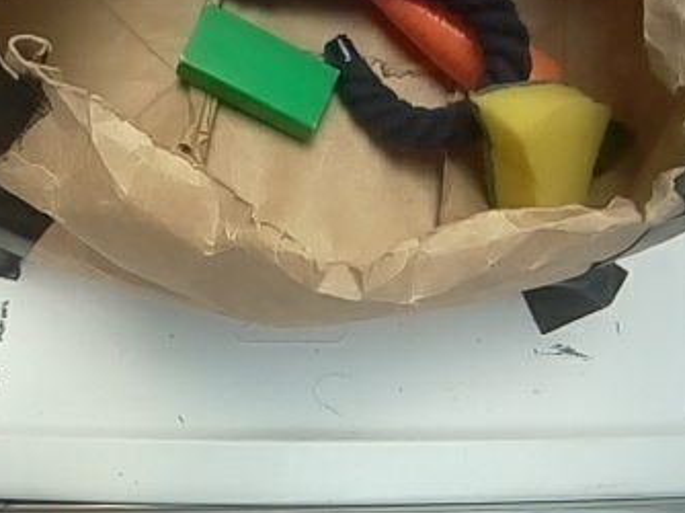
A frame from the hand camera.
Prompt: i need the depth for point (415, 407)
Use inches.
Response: That's 11.2 inches.

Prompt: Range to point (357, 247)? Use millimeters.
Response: It's about 293 millimeters away.

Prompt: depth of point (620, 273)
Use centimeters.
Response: Estimated at 30.7 centimeters.

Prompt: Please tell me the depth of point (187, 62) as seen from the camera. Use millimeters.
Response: I'd estimate 272 millimeters.

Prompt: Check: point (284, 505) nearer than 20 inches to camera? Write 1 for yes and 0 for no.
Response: 1

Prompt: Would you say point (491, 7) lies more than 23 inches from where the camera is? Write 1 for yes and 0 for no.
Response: 0

